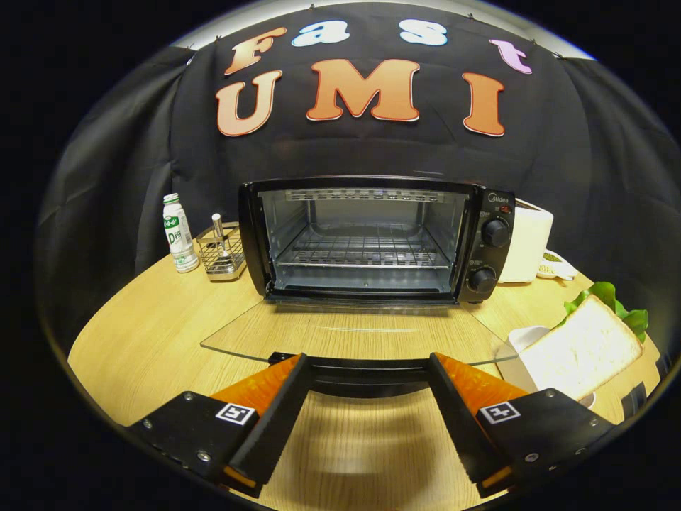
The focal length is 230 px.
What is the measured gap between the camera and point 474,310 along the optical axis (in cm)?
28.8

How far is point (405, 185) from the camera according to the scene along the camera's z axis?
0.226m

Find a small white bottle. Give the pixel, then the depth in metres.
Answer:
[179, 241], 0.401 metres

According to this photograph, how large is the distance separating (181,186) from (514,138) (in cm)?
127.5

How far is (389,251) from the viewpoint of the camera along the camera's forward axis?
1.288 feet

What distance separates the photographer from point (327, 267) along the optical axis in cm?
34.6

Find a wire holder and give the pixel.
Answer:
(221,252)

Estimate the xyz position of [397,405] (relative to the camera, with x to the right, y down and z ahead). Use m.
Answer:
(0.048, 0.160, 0.168)

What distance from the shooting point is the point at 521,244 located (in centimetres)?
30.0

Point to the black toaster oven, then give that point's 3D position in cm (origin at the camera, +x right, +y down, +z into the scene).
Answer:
(376, 238), at (7.0, -4.0, 45.4)

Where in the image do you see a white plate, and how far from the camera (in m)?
[525, 341], 0.173 m

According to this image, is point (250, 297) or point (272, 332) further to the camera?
point (250, 297)

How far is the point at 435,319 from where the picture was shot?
0.278 meters

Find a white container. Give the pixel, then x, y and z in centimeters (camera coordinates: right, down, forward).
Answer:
[530,241], at (31.4, -3.1, 29.2)

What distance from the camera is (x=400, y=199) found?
0.242m

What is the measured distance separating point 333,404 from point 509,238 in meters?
0.285

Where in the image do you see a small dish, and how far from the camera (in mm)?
(555, 266), 364 mm

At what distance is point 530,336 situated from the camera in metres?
0.173

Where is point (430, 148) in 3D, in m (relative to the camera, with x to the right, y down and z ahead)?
(0.258, -0.371, 0.588)

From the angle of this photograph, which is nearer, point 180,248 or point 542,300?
point 542,300

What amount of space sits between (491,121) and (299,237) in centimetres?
71.7

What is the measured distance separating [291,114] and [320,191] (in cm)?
56.6

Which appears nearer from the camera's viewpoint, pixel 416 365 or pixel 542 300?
pixel 416 365
